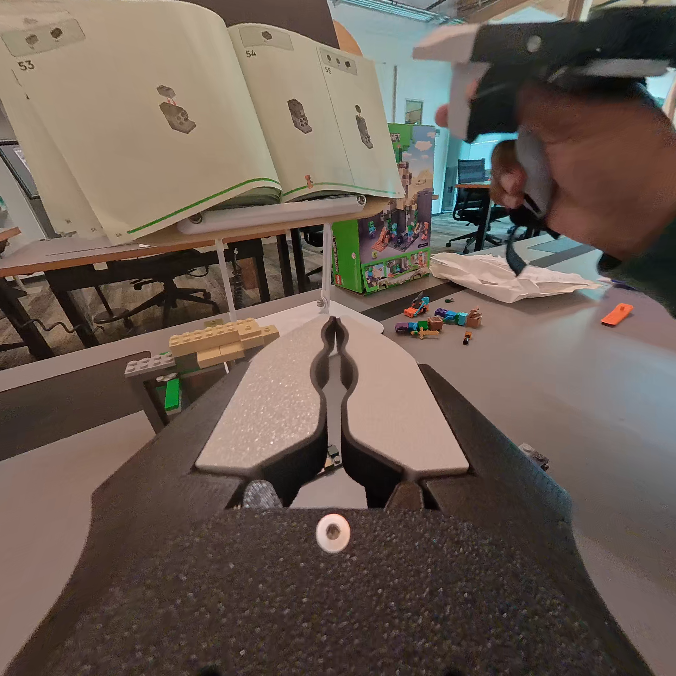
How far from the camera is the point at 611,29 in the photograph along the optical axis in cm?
13.2

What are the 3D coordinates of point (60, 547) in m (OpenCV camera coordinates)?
(-0.178, 0.134, 0.182)

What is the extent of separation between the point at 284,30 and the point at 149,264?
1.405 metres

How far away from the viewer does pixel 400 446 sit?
6.8 centimetres

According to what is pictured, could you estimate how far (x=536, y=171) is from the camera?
0.649 feet

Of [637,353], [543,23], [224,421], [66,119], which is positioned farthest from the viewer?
[637,353]

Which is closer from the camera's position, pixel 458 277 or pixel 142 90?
pixel 142 90

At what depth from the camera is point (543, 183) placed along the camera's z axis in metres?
0.201

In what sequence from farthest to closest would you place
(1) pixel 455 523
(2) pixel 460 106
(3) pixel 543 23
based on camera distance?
(2) pixel 460 106
(3) pixel 543 23
(1) pixel 455 523

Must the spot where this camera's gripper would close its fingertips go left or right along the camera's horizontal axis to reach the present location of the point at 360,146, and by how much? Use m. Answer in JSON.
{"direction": "right", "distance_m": 0.029}

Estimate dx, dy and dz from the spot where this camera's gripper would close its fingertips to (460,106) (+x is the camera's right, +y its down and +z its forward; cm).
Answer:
(8.6, -15.1, 5.2)

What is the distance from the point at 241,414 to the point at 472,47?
23.8 cm

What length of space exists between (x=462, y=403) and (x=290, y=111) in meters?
0.348

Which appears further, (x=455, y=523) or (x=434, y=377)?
(x=434, y=377)

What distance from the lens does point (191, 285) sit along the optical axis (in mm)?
2874

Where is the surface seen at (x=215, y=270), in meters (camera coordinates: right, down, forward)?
(-1.407, -0.779, 3.261)

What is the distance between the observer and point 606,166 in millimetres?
165

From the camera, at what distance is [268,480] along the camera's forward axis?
0.064 m

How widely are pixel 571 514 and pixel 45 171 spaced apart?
0.450 meters

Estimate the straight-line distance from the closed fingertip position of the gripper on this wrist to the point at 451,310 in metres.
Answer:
0.369

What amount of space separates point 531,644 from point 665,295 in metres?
0.242

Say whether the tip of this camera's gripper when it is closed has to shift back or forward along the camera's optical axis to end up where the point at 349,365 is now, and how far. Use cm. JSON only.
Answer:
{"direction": "back", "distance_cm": 4.7}

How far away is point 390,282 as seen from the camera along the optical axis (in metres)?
0.552

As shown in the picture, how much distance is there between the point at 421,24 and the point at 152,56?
6.199m

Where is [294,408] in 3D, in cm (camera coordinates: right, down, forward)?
(-1.2, 1.9, 7.8)

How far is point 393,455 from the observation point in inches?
2.61
